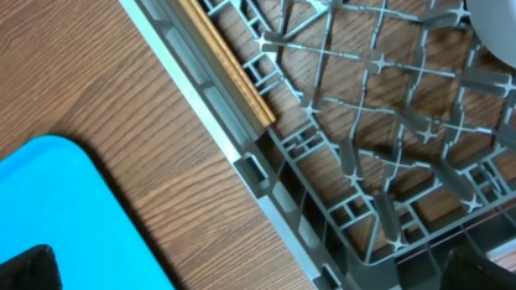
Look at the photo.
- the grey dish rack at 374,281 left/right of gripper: right
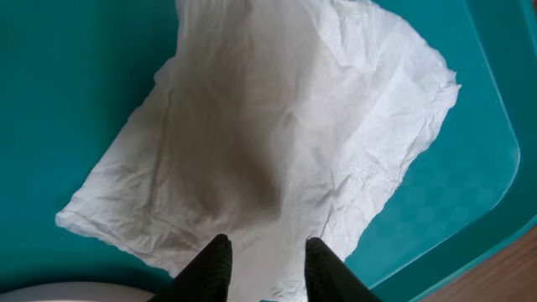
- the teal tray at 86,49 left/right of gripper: left
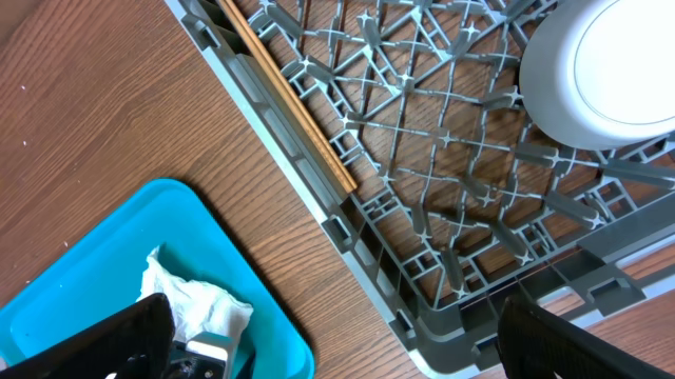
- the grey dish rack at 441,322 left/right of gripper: right
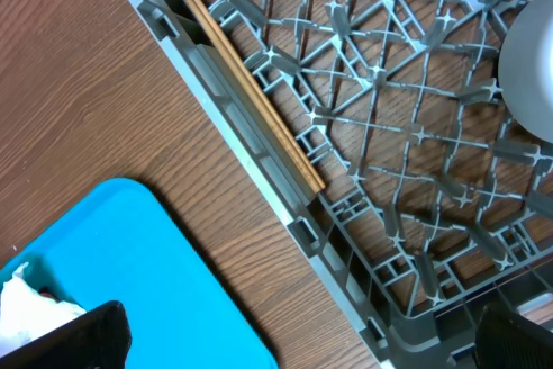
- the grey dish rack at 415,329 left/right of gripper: right
